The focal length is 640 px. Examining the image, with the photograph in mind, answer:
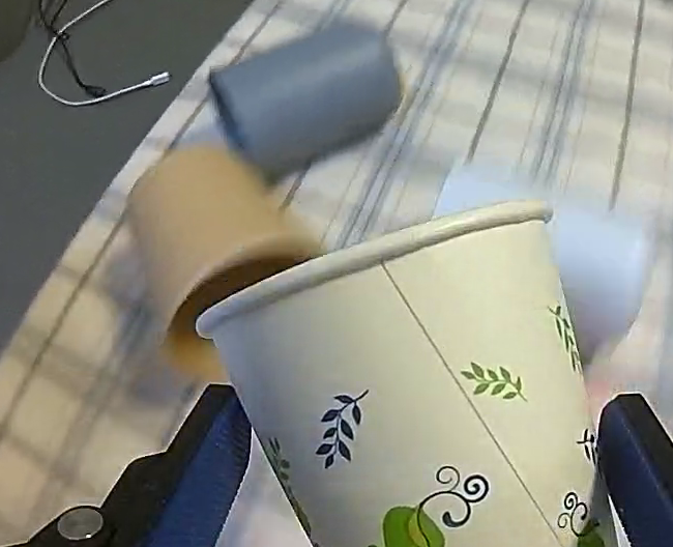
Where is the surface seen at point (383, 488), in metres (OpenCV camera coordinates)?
(0.006, 0.031, 0.088)

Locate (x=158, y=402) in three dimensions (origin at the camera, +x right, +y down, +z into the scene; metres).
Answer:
(-0.092, 0.066, 0.316)

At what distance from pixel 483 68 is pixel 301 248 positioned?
232 millimetres

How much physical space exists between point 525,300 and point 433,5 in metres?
0.428

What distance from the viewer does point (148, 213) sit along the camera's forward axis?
29.1 cm

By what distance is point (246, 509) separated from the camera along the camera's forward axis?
28.4cm

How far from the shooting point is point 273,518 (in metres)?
0.281

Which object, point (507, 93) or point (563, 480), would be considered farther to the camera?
point (507, 93)

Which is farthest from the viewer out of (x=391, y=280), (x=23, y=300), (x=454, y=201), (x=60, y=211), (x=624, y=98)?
(x=60, y=211)

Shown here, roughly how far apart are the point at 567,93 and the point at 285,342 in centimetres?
37.5

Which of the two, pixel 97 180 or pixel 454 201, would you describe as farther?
pixel 97 180

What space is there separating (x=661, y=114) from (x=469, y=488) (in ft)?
1.270

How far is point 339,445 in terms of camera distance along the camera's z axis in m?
0.091

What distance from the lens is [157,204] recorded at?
0.288 m

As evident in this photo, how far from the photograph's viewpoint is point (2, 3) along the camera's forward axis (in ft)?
2.530

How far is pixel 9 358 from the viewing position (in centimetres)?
33.3

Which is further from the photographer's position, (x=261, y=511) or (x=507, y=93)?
(x=507, y=93)

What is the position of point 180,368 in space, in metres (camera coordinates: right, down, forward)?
(-0.072, 0.043, 0.284)

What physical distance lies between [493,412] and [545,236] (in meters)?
0.033

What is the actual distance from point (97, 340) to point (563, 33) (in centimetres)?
38.6

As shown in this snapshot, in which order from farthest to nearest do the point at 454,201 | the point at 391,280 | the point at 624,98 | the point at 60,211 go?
the point at 60,211
the point at 624,98
the point at 454,201
the point at 391,280

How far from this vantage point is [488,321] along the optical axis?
9.0cm

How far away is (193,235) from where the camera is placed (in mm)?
267
